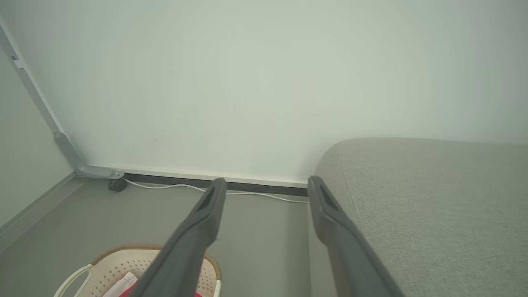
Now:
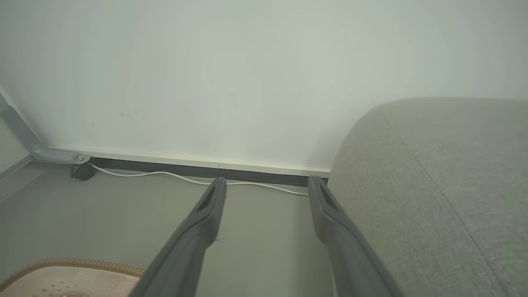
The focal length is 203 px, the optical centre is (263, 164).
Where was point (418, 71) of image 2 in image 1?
[369, 115]
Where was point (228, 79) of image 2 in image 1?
[237, 118]
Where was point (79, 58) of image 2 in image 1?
[126, 101]
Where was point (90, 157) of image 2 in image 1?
[124, 173]
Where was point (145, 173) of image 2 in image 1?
[168, 185]
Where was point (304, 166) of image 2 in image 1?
[293, 180]
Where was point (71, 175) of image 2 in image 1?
[109, 188]
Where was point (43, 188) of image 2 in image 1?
[85, 198]
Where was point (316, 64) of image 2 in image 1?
[298, 110]
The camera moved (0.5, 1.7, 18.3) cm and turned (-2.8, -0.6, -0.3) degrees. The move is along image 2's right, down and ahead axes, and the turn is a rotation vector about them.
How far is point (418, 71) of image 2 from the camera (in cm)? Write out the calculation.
Match in image 1: (369, 115)
Lens distortion: too large to triangulate
Depth by eye ≈ 40.3 cm
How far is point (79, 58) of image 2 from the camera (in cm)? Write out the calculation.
Match in image 1: (126, 101)
Lens distortion: too large to triangulate
Depth by eye ≈ 48.0 cm
